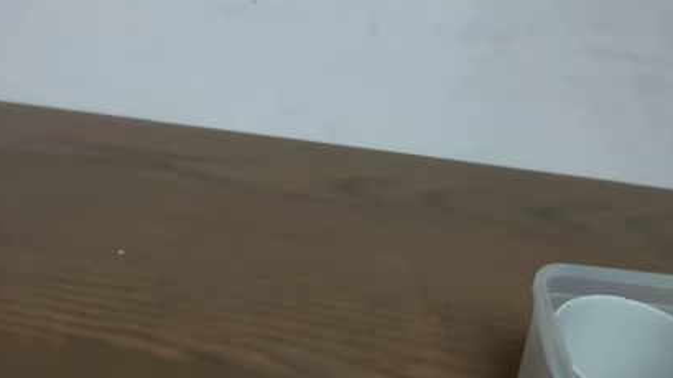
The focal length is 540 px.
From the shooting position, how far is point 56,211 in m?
0.447

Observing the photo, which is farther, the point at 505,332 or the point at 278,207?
the point at 278,207

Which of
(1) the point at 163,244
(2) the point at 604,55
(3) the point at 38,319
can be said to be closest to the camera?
(3) the point at 38,319

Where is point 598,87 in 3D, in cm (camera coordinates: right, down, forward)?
(26.7, -10.3, 53.7)

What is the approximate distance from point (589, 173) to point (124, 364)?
0.501m

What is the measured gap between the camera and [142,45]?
571 millimetres

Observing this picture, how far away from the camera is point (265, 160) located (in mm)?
561

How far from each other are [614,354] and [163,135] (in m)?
0.490

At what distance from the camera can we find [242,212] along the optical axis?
18.41 inches

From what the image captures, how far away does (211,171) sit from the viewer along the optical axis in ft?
1.738

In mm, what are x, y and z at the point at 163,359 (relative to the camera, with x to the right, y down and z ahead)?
(-102, 101, 315)

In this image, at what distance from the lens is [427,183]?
21.58 inches

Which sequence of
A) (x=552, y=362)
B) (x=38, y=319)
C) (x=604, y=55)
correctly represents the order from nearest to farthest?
(x=552, y=362)
(x=38, y=319)
(x=604, y=55)

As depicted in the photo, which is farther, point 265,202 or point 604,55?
point 604,55

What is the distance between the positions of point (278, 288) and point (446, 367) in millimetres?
130

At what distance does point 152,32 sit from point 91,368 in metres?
0.370

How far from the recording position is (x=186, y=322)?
1.131ft

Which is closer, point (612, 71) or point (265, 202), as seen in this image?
point (265, 202)

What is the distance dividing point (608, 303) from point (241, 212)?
0.306 metres

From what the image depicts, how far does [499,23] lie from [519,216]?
0.612 ft

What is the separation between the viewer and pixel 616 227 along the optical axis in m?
0.502

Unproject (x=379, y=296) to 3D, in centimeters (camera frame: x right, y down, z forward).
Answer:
(3.1, 7.8, 38.3)

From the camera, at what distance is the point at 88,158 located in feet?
1.748
